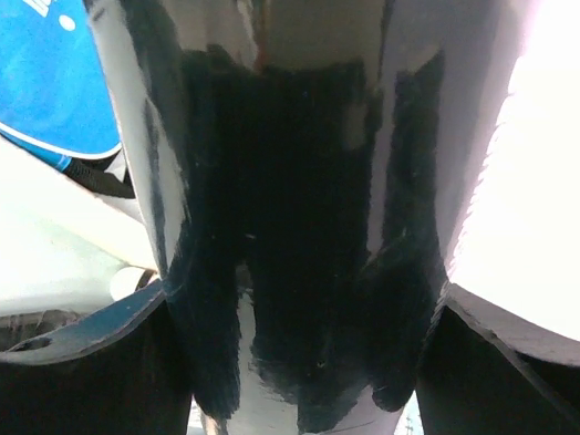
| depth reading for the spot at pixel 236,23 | 0.044 m |
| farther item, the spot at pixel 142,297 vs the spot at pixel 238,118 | the spot at pixel 142,297 |
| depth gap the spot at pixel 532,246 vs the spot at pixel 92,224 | 0.321 m |
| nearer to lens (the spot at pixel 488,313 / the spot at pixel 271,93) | the spot at pixel 271,93 |
